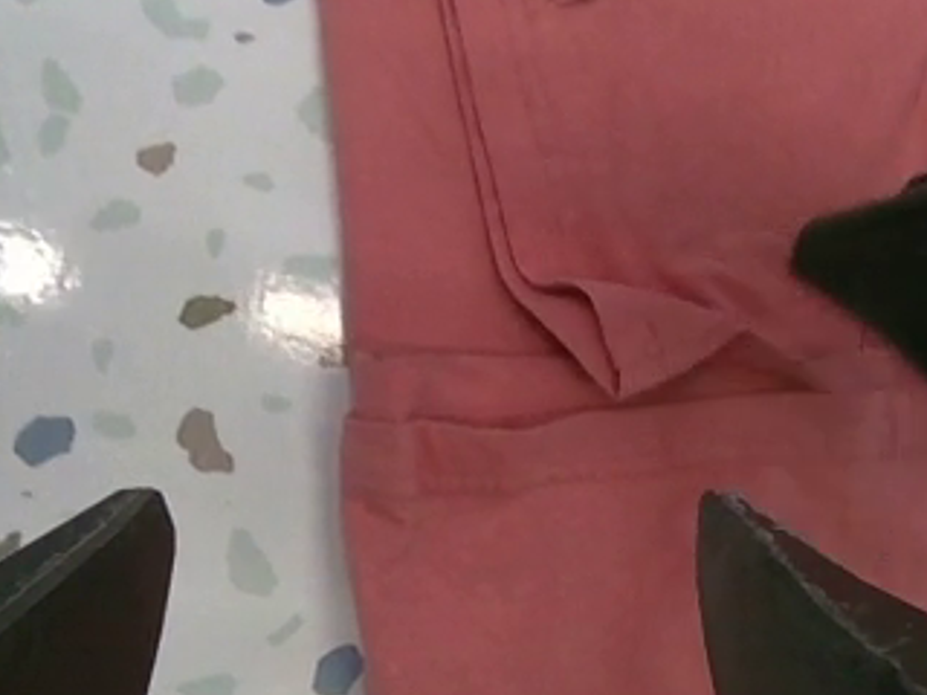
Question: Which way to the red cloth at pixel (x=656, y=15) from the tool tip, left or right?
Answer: Right.

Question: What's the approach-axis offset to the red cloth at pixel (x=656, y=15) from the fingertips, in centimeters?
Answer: About 23.2 centimeters.

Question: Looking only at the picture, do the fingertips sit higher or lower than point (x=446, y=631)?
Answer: Higher.

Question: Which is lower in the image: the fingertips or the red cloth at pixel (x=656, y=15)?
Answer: The fingertips.

